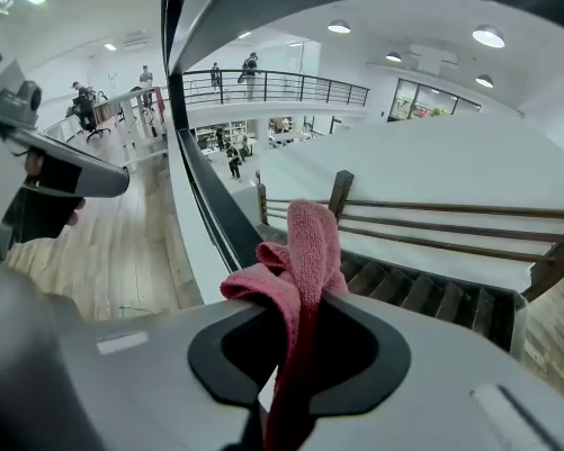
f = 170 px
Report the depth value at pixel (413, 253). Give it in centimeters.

117.7 centimeters, roughly.

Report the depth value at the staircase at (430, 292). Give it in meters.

Its depth is about 0.971 meters.

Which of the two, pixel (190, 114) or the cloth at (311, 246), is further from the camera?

I'd go with pixel (190, 114).

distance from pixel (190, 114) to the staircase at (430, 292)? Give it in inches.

Around 182.8 inches, point to point.

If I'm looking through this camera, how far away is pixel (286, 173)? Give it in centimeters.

Around 251.4 centimeters.

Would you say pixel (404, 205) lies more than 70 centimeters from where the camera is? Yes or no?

yes

